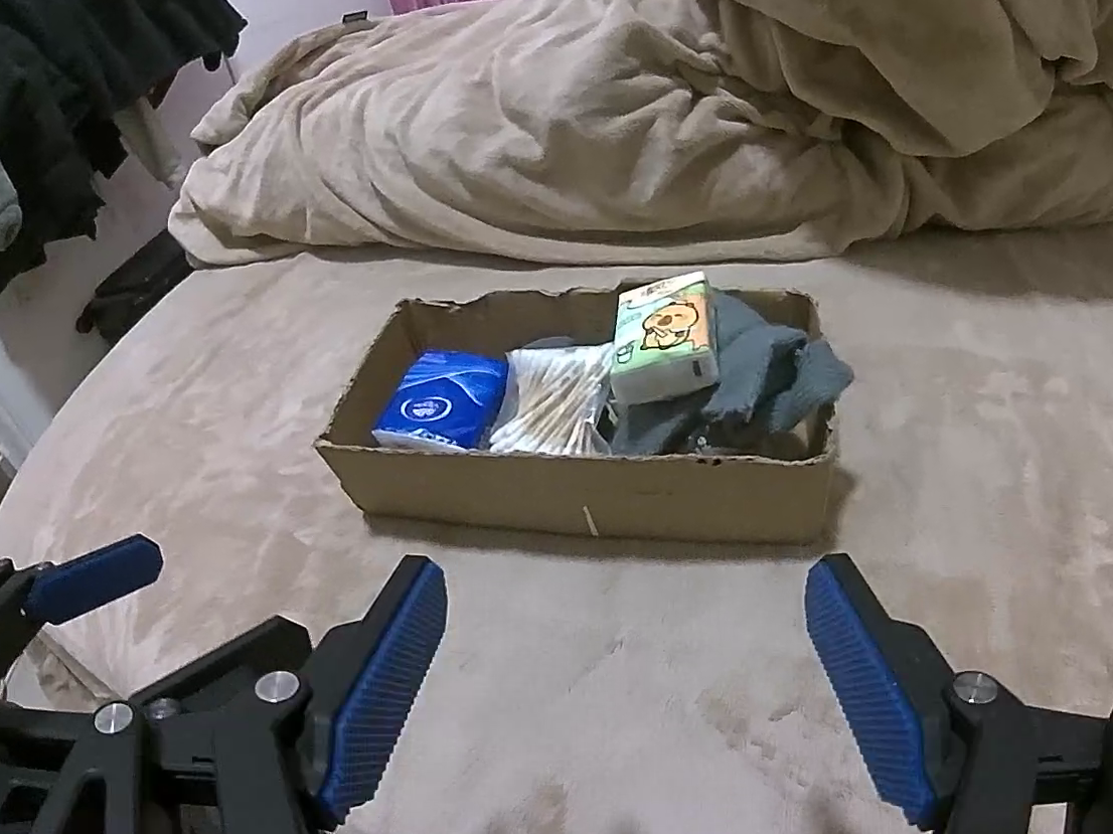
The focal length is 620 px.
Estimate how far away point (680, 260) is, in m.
0.49
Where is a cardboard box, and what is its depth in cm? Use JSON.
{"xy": [581, 495], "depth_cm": 28.1}
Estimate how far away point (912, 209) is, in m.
0.45
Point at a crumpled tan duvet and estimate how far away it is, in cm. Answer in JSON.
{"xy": [737, 93], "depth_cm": 45.5}
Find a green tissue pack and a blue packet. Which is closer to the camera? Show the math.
Green tissue pack: pixel (666, 339), depth ≈ 26.9 cm
Blue packet: pixel (442, 401), depth ≈ 31.3 cm
Compare the depths: 26.9 < 31.3
Answer: green tissue pack
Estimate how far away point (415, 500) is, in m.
0.31
